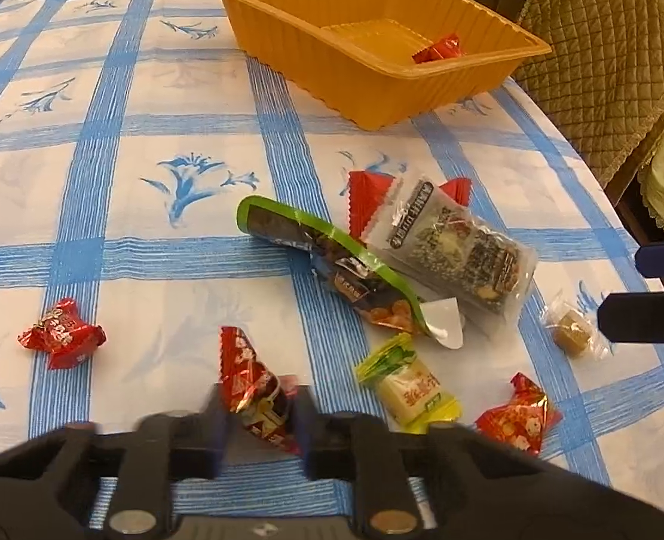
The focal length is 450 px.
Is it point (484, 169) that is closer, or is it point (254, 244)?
point (254, 244)

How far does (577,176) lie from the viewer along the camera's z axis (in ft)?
1.137

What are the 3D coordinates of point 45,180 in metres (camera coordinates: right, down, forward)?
(-0.169, -0.056, 0.222)

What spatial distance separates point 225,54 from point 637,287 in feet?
1.255

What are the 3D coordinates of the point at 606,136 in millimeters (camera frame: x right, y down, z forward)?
(530, -251, 703)

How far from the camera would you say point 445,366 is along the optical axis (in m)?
0.204

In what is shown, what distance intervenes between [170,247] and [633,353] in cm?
28.7

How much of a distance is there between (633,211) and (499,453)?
214.5 centimetres

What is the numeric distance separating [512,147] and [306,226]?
0.782 feet

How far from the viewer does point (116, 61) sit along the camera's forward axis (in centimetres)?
32.0

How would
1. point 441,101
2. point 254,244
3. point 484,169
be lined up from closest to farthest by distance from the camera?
point 254,244
point 484,169
point 441,101

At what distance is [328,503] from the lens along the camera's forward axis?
0.155 metres

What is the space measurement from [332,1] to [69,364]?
1.385 feet

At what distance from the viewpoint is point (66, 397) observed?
15.4 centimetres

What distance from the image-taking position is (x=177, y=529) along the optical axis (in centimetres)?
5.5

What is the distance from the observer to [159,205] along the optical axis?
22.7cm

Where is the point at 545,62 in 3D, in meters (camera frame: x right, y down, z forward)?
(0.474, -0.439, 0.804)

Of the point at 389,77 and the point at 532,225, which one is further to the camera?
the point at 532,225

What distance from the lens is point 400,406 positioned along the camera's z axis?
0.579ft

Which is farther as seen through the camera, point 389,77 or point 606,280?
point 606,280

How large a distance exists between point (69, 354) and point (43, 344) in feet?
0.058

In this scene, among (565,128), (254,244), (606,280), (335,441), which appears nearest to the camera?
(335,441)

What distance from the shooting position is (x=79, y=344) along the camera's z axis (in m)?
0.152
